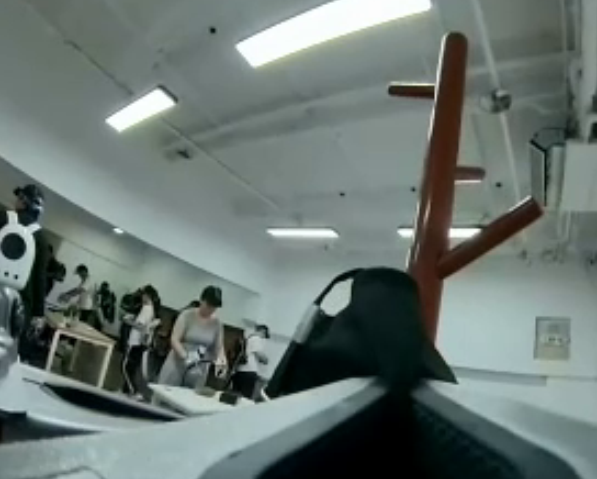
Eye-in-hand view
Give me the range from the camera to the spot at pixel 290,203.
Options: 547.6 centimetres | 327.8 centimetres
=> 547.6 centimetres
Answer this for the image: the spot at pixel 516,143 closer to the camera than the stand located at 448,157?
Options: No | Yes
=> No
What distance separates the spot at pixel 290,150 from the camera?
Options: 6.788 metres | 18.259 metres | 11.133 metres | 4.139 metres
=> 4.139 metres
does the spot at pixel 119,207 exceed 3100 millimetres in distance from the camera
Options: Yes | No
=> Yes
